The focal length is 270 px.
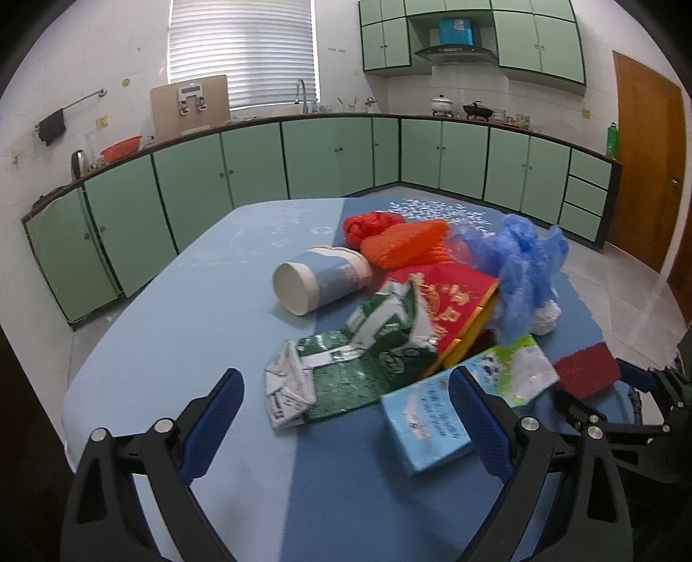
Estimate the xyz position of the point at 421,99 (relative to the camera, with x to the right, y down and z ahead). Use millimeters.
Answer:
(850, -2181, 2293)

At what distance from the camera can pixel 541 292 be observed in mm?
165

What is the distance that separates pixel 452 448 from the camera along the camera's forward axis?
116 millimetres

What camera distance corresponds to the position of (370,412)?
16.4 centimetres

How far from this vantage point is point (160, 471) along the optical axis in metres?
0.04

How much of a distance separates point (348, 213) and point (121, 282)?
4.630 ft

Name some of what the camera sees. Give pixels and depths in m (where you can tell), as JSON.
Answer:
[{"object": "wooden door", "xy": [645, 159]}, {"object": "blue plastic bag", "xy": [518, 267], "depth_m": 0.140}, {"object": "green carton", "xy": [346, 366], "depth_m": 0.184}, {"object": "paper cup", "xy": [320, 285], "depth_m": 0.226}, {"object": "blue table", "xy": [182, 328], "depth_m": 0.235}, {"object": "red box", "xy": [450, 302], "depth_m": 0.169}]

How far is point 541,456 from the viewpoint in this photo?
47 mm

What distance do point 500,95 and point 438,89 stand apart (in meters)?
0.70

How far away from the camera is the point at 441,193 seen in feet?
7.50

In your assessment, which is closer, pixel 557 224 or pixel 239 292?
pixel 239 292

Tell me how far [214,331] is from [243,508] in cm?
16.6

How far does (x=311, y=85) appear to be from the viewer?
1.91m

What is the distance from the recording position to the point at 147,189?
1.05 meters

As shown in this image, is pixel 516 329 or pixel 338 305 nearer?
pixel 516 329

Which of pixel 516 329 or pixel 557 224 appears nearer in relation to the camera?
pixel 516 329

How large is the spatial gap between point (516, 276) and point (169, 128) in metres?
1.84

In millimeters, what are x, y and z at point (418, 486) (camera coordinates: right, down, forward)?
(43, 113, 121)
